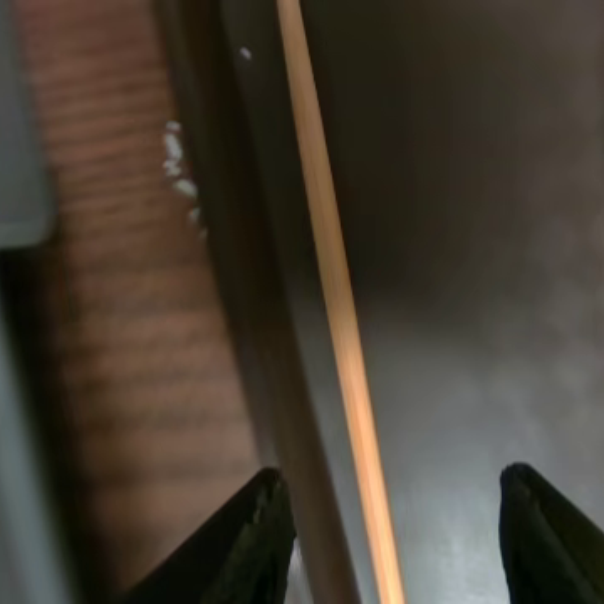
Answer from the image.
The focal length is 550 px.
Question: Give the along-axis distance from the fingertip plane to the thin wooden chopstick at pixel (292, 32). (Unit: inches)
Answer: 3.4 inches

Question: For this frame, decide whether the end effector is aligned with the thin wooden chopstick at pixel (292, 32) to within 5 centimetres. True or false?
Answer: false

